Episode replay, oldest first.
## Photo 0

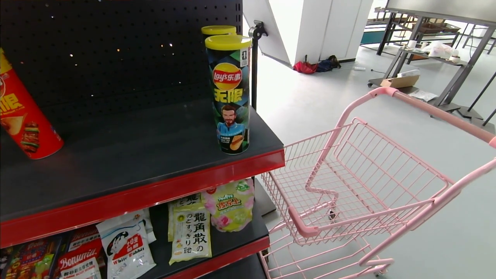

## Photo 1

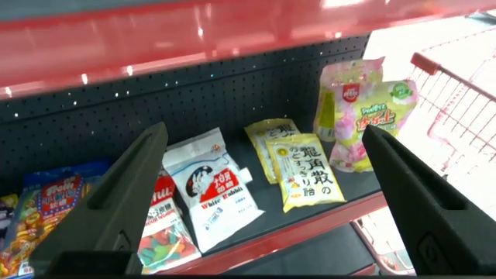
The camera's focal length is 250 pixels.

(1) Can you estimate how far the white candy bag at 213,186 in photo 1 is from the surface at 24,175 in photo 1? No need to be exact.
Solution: ~41 cm
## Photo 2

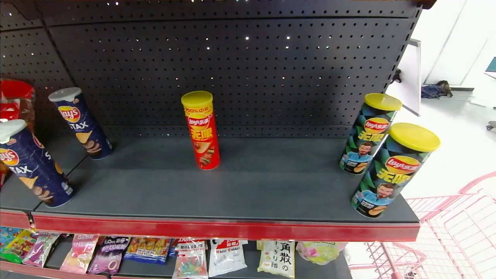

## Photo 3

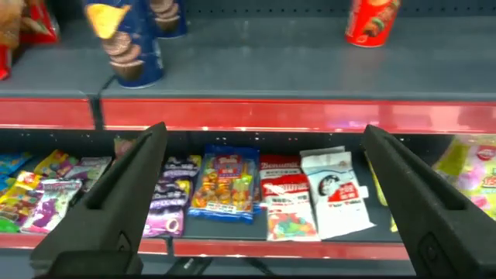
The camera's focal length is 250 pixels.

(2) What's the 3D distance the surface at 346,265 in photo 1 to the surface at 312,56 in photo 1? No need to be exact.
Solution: ~66 cm
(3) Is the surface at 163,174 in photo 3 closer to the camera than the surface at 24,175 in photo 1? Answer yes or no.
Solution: no
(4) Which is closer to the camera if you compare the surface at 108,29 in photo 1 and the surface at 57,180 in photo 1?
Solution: the surface at 108,29 in photo 1
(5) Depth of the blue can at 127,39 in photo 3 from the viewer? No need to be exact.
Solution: ~29 cm
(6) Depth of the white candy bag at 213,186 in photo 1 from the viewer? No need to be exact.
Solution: ~51 cm
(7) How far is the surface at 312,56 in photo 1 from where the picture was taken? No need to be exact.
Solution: ~63 cm
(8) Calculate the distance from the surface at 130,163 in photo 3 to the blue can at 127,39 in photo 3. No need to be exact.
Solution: ~25 cm
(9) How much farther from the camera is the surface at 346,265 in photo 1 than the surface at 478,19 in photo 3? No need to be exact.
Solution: 32 cm
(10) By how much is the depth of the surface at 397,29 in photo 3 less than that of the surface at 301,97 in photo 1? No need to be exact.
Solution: 22 cm
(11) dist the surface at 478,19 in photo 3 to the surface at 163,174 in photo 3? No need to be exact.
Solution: ~81 cm
